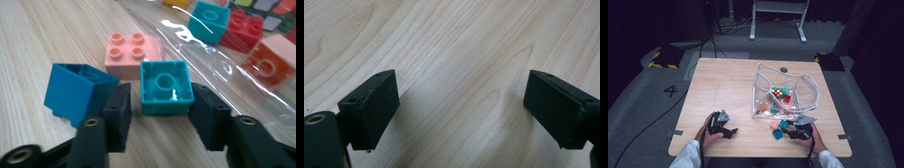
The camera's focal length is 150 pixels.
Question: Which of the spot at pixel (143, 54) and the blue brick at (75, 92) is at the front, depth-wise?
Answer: Looking at the spot at pixel (143, 54) and the blue brick at (75, 92), the camera sits closer to the blue brick at (75, 92).

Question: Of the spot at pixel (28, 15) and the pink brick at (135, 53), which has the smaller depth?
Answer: For the spot at pixel (28, 15) versus the pink brick at (135, 53), closer to the camera is the pink brick at (135, 53).

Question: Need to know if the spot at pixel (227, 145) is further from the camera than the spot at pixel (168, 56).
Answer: no

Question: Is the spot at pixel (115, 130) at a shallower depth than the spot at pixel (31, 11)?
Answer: yes

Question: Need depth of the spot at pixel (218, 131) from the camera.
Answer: The range from the camera to the spot at pixel (218, 131) is 7cm.

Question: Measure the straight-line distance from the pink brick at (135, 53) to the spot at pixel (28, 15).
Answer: The real-world distance between the pink brick at (135, 53) and the spot at pixel (28, 15) is approximately 14cm.

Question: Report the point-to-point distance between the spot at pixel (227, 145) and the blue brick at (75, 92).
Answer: The straight-line distance between the spot at pixel (227, 145) and the blue brick at (75, 92) is 8cm.

